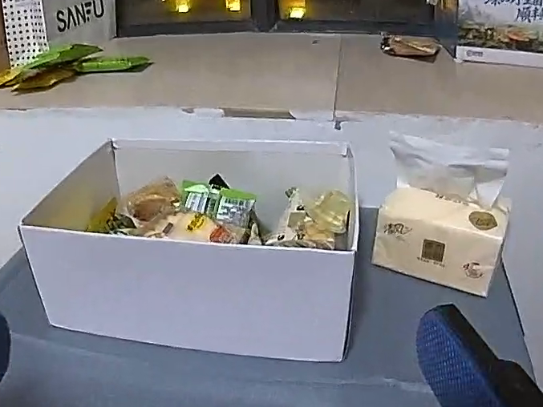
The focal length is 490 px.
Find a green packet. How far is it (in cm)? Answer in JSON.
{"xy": [86, 65], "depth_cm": 85.0}
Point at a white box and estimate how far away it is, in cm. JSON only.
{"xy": [250, 300], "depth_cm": 37.5}
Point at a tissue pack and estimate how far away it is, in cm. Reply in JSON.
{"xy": [428, 235], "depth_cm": 44.5}
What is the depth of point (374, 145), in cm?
58.0
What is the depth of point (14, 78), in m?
0.842
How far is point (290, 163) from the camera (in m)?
0.534
